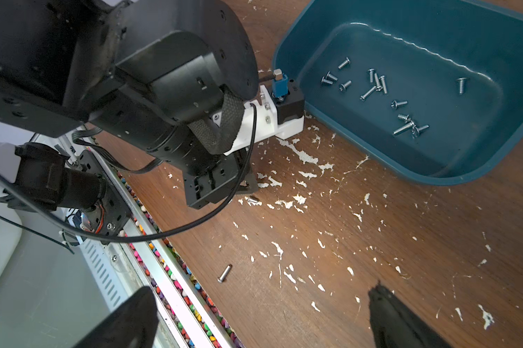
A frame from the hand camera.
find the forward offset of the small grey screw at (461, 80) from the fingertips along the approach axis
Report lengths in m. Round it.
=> 0.21 m more.
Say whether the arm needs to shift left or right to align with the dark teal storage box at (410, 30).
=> Right, no doubt.
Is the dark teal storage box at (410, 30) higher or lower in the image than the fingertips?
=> The dark teal storage box at (410, 30) is higher in the image.
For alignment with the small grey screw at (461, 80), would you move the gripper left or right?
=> I'm going with right.
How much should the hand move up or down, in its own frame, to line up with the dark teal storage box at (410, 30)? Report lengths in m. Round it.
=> You'd move 0.10 m up.
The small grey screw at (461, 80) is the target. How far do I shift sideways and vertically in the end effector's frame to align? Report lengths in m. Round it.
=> It's 0.22 m right and 0.05 m up in the gripper's frame.
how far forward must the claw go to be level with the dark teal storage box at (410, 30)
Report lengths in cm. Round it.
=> 26 cm forward.
